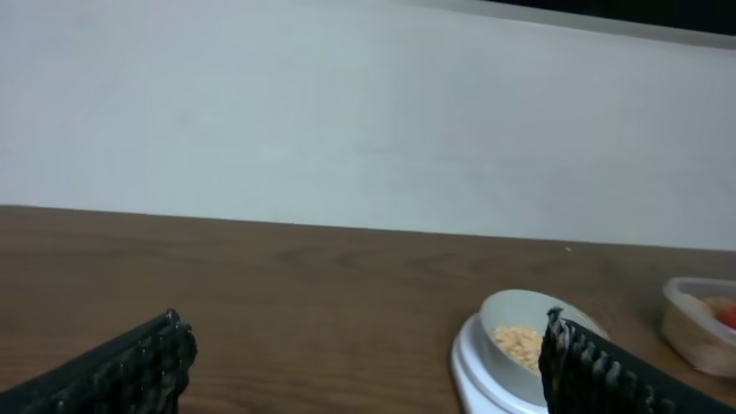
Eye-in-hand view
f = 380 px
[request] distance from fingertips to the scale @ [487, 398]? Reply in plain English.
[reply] The scale sits 11.9 inches from the gripper's fingertips.
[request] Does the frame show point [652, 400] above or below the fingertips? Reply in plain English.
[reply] In the frame, point [652, 400] is below the fingertips.
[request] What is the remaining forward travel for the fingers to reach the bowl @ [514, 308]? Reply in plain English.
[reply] To be level with the bowl @ [514, 308], the gripper must still advance 9.3 inches.
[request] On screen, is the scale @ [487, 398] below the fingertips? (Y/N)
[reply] Y.
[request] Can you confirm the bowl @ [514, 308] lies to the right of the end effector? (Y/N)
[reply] Y
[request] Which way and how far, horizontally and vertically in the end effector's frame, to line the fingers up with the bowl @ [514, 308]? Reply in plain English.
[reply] The in-plane displacement from the gripper axis to the bowl @ [514, 308] amounts to 6.0 inches to the right and 7.8 inches down.
